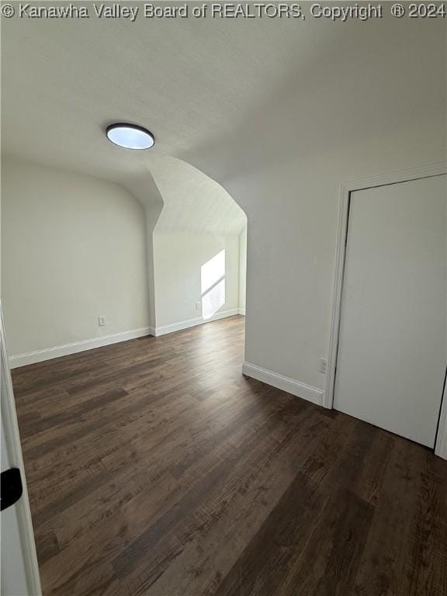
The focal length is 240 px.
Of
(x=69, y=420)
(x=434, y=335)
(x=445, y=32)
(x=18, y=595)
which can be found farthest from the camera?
(x=69, y=420)

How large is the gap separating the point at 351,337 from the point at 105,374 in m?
2.65

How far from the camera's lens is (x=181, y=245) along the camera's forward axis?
4.27 m

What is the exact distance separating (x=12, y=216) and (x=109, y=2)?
260 cm

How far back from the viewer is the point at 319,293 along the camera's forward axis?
2.11 m

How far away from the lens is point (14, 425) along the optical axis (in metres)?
0.55

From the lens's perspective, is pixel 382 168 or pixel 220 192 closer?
pixel 382 168

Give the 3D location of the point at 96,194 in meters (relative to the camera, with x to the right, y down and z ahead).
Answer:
(-1.78, -1.45, 3.32)

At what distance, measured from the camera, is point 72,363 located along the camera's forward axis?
9.98 feet

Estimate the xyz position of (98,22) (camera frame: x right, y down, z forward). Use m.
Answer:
(-0.57, -1.25, 1.07)

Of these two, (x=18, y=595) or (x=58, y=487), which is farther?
(x=58, y=487)

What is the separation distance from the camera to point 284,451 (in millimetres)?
1685

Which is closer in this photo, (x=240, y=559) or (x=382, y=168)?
(x=240, y=559)

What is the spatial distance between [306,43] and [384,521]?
7.96 feet

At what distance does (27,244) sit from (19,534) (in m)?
3.21

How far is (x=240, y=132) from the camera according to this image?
186 centimetres

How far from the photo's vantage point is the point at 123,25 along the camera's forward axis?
109 centimetres

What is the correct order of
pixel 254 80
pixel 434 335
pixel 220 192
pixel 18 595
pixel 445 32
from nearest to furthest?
1. pixel 18 595
2. pixel 445 32
3. pixel 254 80
4. pixel 434 335
5. pixel 220 192

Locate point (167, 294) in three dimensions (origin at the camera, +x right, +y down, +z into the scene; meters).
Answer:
(-0.98, -0.06, 4.15)

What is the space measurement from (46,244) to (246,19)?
3066 mm

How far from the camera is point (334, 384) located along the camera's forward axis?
2117 millimetres

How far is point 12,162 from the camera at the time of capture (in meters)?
2.68

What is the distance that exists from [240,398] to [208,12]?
257 centimetres
